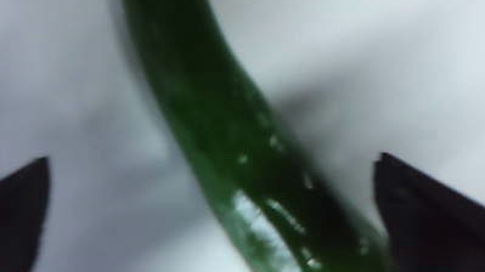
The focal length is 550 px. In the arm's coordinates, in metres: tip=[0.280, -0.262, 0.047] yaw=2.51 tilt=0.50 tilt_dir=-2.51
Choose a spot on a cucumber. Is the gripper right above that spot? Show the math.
Cucumber: at (230, 135)
Going straight down, the gripper lands at: (213, 174)
Offset right in the image ≈ 0.003 m
Offset up in the image ≈ 0.010 m
Image right, in the arm's axes = (cos(yaw), sin(yaw)) = (cos(2.51), sin(2.51)) = (-0.807, 0.590)
Image up, in the arm's axes = (-sin(yaw), cos(yaw)) = (-0.590, -0.807)
Move = offset right * image right + offset up * image up = 0.003 * (-0.807, 0.590) + 0.010 * (-0.590, -0.807) = (-0.008, -0.006) m
New position = tip + move = (0.280, -0.262) + (-0.008, -0.006) = (0.272, -0.268) m
Length of the move = sqrt((-0.008)^2 + (-0.006)^2) = 0.010 m
Lined up (within 0.02 m)? 0.010 < 0.02, so yes
